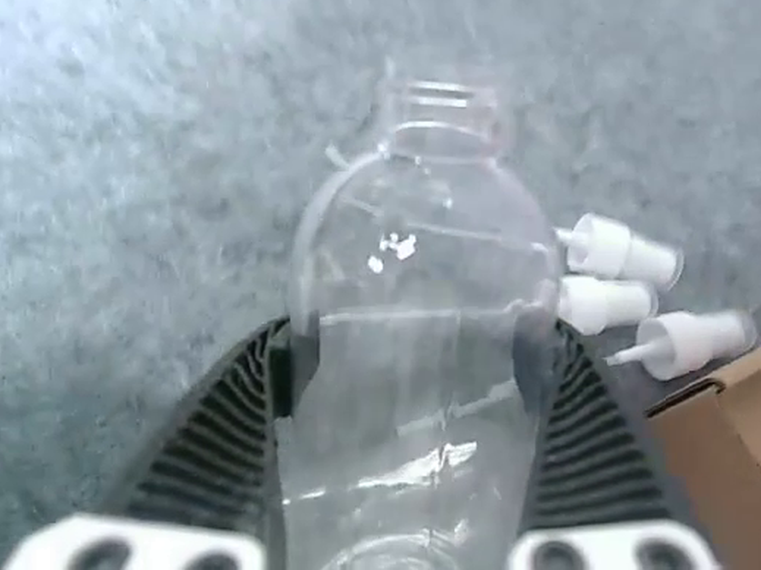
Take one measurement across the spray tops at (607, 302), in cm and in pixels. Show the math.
Physical size ≈ 1.9 cm
Edge pixels: (605, 328), (610, 280)
Size in pixels = √((610 - 605)² + (328 - 280)²) = 48 px
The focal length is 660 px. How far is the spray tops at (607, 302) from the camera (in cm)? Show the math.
Distance = focal length × physical size / size in pixels = 660 × 1.9 / 48 = 26.1 cm
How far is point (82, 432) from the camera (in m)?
0.200
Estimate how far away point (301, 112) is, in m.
0.273
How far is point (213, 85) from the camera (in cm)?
27.0
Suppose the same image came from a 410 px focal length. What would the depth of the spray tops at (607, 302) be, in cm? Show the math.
Distance = focal length × physical size / size in pixels = 410 × 1.9 / 48 = 16.2 cm
